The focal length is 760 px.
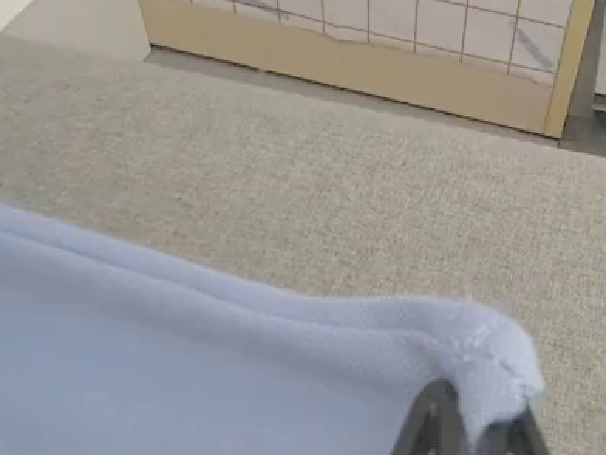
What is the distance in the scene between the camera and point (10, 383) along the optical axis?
0.197 meters

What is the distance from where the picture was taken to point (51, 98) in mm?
302

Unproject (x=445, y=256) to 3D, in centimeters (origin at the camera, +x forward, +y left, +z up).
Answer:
(23.9, -4.6, -0.9)

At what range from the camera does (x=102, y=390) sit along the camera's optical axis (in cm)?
19.1

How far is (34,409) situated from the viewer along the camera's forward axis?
0.633 feet

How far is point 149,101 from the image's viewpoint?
0.302 m

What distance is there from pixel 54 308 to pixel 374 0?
65.1cm

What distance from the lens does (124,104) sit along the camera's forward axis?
300mm

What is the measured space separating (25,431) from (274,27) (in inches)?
28.32

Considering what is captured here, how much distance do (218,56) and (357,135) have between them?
656 mm

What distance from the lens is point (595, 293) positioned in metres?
0.226

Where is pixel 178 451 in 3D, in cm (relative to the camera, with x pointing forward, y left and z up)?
(17.9, 2.8, -5.2)

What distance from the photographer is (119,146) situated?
28.0cm

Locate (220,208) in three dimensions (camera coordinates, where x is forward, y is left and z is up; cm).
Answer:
(25.6, 2.5, 0.5)

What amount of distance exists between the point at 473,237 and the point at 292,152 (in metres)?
0.073

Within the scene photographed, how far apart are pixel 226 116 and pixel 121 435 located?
0.469 feet

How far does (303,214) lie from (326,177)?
21mm

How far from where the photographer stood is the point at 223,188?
0.263 m
